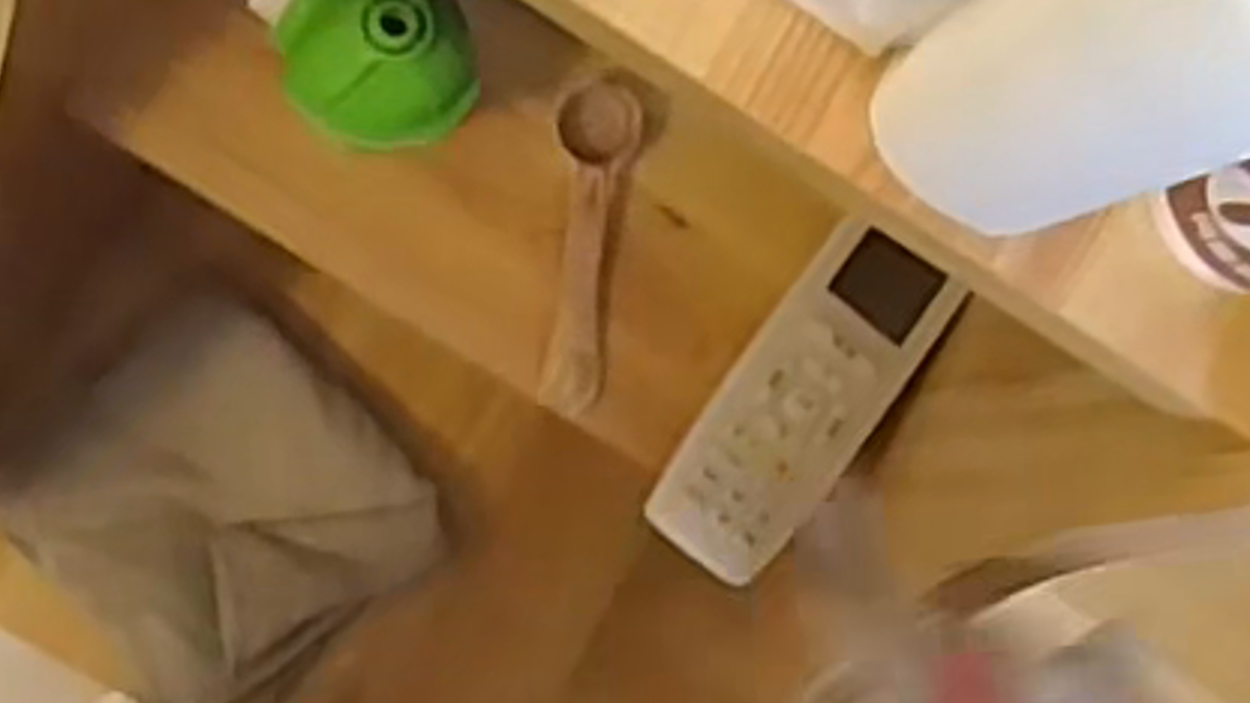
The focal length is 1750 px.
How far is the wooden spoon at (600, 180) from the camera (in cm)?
60.8
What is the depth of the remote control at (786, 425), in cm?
60.2
